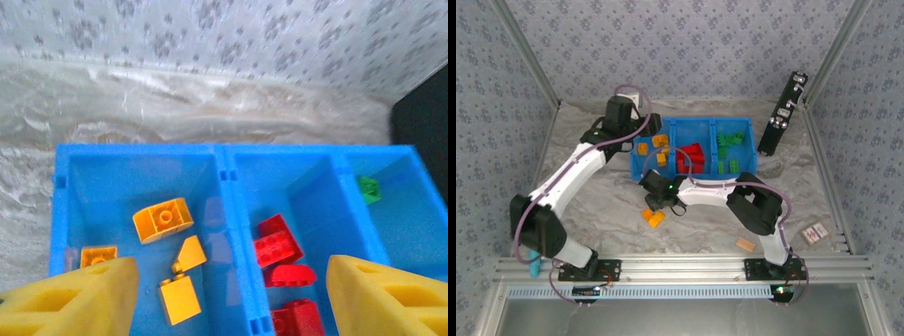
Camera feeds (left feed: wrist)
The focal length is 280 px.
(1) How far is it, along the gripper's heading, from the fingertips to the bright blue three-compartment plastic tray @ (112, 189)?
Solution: 19.7 centimeters
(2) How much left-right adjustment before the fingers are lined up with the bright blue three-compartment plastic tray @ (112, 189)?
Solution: left: 13.3 centimeters
